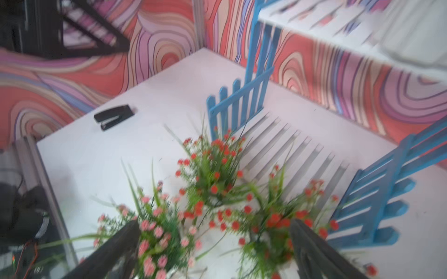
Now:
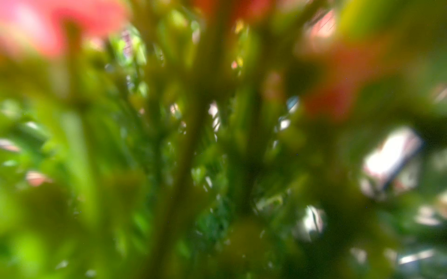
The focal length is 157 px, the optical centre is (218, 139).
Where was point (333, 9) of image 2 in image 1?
out of view
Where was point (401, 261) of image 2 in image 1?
out of view
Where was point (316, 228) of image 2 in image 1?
out of view
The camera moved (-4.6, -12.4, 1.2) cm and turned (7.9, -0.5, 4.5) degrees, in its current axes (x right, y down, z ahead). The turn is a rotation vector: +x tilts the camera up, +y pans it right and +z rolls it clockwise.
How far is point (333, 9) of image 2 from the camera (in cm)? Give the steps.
In image 1: out of view, so can't triangulate
Estimated depth: about 6.0 cm
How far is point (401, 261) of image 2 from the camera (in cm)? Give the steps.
In image 1: out of view, so can't triangulate
Estimated depth: about 6.6 cm
